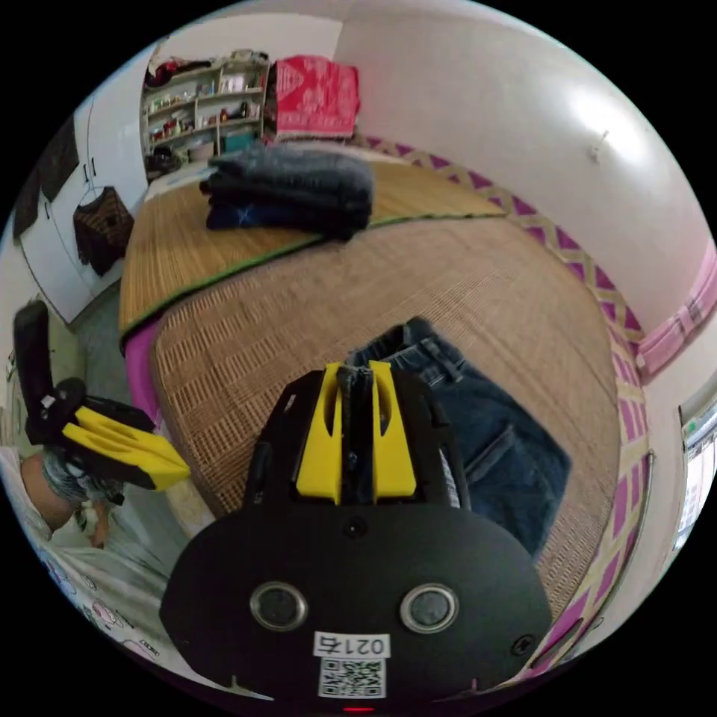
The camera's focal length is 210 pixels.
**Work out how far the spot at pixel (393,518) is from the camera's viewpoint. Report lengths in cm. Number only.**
4.6

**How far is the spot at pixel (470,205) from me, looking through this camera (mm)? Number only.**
864

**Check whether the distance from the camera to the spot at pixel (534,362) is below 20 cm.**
no

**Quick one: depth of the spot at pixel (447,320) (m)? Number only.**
0.346

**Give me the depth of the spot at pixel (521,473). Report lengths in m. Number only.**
0.186

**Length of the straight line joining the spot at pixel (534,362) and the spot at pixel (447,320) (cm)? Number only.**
21.9

